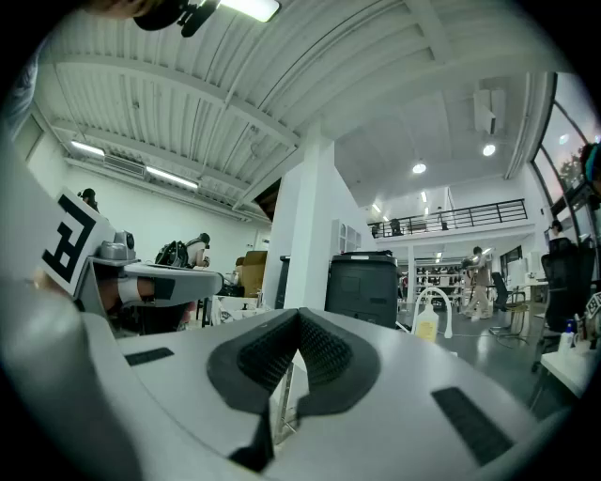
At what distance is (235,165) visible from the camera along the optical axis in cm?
237.8

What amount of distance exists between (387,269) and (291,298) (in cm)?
73.3

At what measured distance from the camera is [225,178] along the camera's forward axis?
8.527ft

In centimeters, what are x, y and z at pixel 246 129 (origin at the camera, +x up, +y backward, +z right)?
(151.1, -161.4, -74.3)

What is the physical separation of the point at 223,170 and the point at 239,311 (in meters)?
2.725

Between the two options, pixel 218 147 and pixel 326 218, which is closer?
pixel 326 218

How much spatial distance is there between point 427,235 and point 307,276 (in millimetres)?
5660

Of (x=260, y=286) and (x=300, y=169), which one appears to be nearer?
(x=260, y=286)

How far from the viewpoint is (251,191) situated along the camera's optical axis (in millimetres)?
2791

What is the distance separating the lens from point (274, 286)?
1.715m

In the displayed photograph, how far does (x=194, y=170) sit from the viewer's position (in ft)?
7.174

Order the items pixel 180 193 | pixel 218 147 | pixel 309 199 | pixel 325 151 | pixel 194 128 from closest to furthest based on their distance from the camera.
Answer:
pixel 309 199, pixel 325 151, pixel 194 128, pixel 218 147, pixel 180 193

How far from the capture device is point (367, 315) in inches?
34.87

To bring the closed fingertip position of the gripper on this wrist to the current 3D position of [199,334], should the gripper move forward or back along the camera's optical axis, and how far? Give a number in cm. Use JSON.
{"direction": "back", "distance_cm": 5.5}

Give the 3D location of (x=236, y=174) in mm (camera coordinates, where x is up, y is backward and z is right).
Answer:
(1312, -2626, -1311)

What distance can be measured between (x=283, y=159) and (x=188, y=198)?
3095 mm

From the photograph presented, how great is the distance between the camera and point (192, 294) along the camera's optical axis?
4.39 inches

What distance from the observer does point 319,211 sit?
1.098 metres

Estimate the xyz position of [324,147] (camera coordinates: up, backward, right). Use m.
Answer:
(0.927, -1.288, 0.246)

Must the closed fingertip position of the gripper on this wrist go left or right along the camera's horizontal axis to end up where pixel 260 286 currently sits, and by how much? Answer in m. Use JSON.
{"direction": "left", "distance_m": 0.538}

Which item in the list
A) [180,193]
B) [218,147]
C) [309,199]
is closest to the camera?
[309,199]

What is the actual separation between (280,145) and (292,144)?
331 mm

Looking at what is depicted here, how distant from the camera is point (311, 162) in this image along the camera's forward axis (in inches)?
49.49

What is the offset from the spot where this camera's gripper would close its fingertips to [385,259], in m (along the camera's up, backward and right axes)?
(-0.098, -0.794, 0.603)

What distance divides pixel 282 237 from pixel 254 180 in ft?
4.625

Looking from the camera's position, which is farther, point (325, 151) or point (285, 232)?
point (285, 232)

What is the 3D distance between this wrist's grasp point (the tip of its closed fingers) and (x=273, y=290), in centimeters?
173.4
